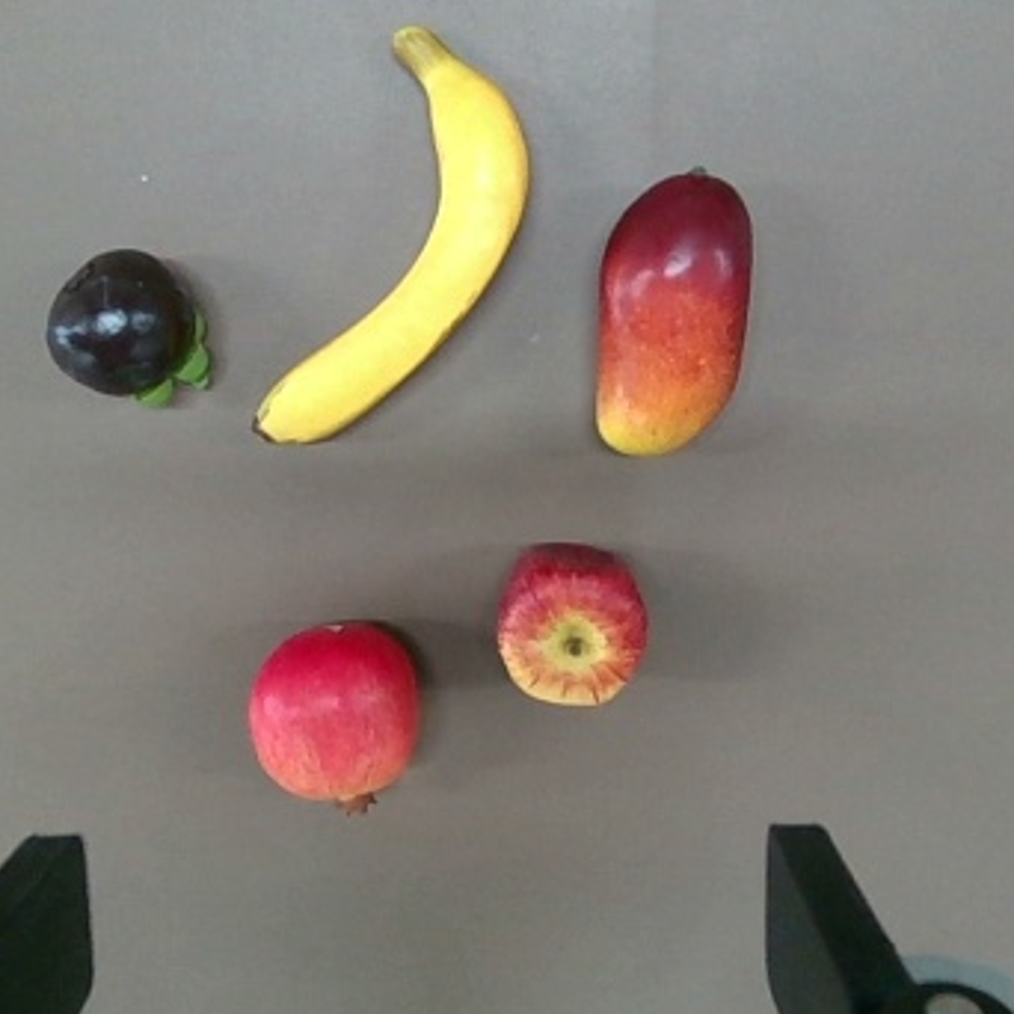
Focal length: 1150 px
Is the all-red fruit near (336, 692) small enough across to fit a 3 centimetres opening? No.
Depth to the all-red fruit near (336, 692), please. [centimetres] 49.4 centimetres.
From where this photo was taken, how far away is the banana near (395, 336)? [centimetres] 49.2 centimetres.
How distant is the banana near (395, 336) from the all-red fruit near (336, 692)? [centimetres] 15.5 centimetres.
